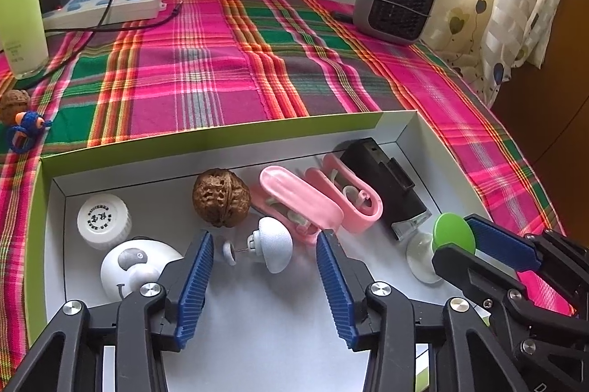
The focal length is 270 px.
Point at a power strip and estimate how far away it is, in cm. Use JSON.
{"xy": [138, 6], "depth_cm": 25.3}
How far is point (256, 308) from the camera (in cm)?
11.5
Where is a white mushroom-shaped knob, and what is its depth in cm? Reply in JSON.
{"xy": [275, 249], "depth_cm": 11.3}
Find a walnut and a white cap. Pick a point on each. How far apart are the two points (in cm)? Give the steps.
Walnut: pixel (220, 197), depth ≈ 12.2 cm
White cap: pixel (102, 217), depth ≈ 10.8 cm
Gap across the image ≈ 5.5 cm
Depth gap = 12.2 − 10.8 = 1.4 cm
Straight-line distance = √(gap across the image² + depth gap²) = √(5.5² + 1.4²) = 5.7 cm
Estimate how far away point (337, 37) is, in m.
0.315
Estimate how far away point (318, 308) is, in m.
0.119
